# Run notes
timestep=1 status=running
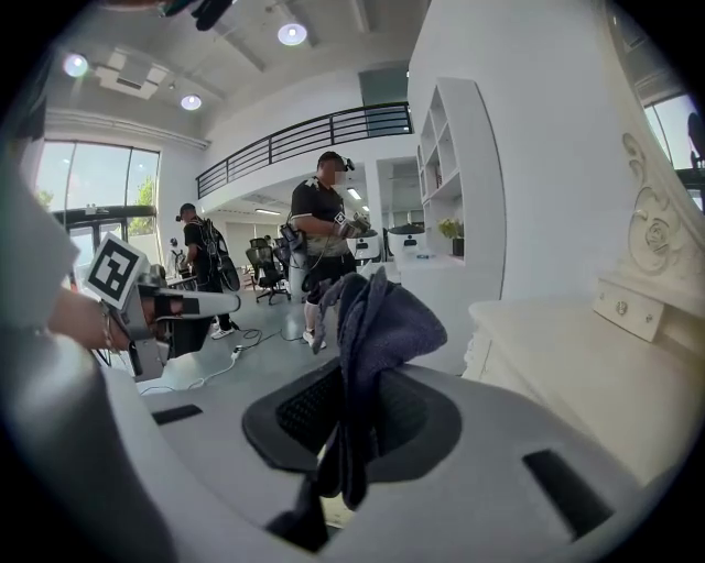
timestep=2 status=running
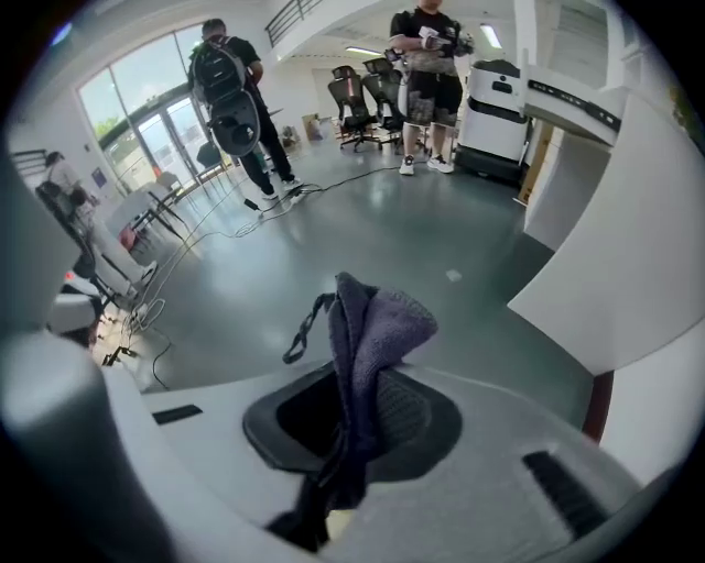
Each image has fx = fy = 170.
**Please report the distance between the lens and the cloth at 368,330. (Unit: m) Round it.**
0.1 metres.

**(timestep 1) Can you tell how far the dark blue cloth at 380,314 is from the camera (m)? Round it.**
0.1 metres.

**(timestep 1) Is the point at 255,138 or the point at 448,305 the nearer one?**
The point at 448,305.

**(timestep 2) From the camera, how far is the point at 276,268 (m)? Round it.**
0.8 metres.

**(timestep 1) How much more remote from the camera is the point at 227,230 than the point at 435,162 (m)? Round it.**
3.8 metres.

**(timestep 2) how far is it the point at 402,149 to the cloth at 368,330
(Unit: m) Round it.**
2.5 metres.

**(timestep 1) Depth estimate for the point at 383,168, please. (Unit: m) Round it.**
3.1 metres.

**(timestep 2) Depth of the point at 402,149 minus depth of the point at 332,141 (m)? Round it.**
-1.0 metres.

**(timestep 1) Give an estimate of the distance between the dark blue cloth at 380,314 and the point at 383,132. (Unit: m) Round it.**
3.9 metres.

